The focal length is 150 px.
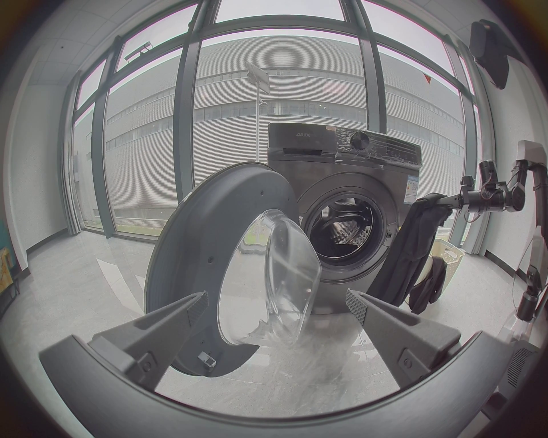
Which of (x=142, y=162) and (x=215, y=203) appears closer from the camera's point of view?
(x=215, y=203)

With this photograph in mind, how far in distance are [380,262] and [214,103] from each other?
4.926 ft

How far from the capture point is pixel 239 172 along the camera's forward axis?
19.2 cm

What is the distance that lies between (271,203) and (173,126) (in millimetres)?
1185

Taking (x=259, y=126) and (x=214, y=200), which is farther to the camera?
(x=259, y=126)

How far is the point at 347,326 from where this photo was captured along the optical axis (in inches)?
23.02

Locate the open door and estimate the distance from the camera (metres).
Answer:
(228,257), 0.185 metres

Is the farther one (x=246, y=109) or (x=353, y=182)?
(x=246, y=109)

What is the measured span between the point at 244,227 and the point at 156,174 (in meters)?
1.407

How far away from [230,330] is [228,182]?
0.217 m

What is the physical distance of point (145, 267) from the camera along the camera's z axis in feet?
3.300

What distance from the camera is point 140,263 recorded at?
1031 millimetres

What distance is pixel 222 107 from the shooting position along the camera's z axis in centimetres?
95.8

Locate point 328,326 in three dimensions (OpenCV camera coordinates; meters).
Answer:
(0.265, 0.523, 0.602)

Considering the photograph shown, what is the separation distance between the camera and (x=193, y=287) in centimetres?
14.0

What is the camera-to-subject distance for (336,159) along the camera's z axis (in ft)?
1.414

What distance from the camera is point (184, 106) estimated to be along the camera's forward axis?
0.862 meters

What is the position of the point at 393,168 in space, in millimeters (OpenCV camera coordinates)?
(423, -176, 420)
